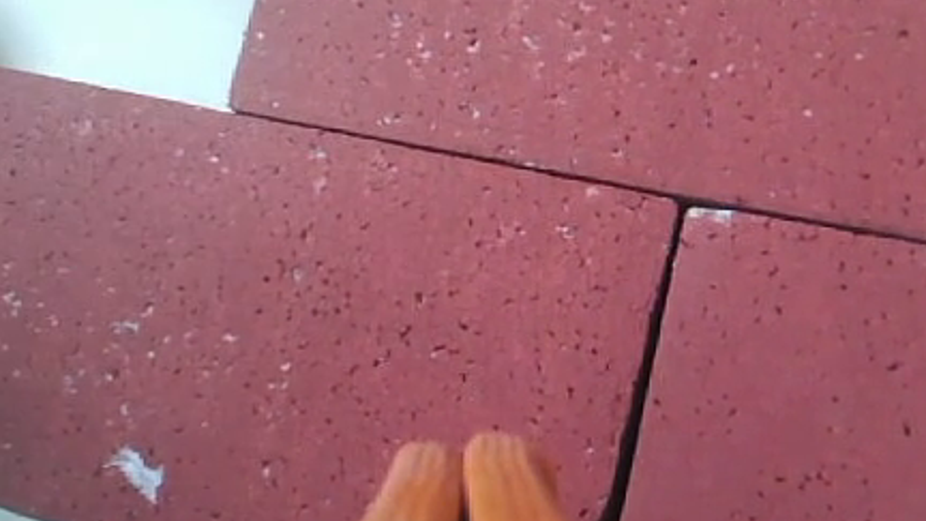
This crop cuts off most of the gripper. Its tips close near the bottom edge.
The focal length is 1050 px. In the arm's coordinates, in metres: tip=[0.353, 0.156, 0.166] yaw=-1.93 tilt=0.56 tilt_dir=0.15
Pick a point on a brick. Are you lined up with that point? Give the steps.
Brick: at (892, 517)
Going straight down, the gripper lands at: (627, 443)
Error right in the picture ≈ 0.057 m
Error up in the picture ≈ -0.014 m
Picture right, in the arm's axes = (cos(yaw), sin(yaw)) = (cos(-1.93), sin(-1.93)) = (-0.352, -0.936)
Picture up, in the arm's axes = (-sin(yaw), cos(yaw)) = (0.936, -0.352)
Move = error right × picture right + error up × picture up = 0.057 × (-0.352, -0.936) + (-0.014) × (0.936, -0.352) = (-0.033, -0.048) m
Goal = tip + move = (0.353, 0.156) + (-0.033, -0.048) = (0.320, 0.108) m
Distance to move = √((-0.033)² + (-0.048)²) = 0.058 m
Lined up (within 0.02 m)? 0.058 ≥ 0.02, so no
